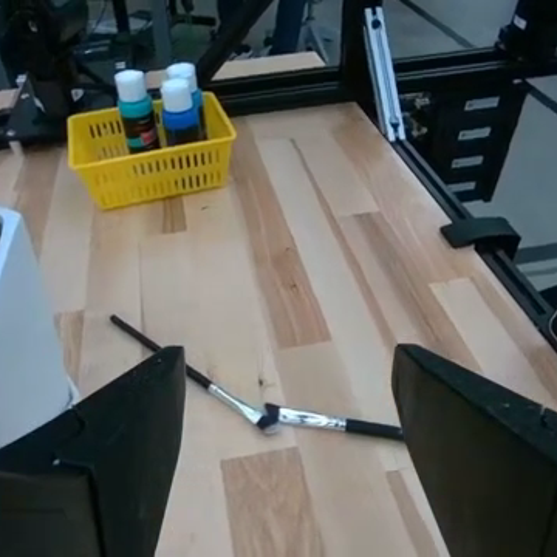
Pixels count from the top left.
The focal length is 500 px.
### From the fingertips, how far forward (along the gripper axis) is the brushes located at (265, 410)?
17.2 cm ahead.

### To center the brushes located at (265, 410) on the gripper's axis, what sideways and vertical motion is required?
Move 0.3 cm left and 12.7 cm down to align with the brushes located at (265, 410).

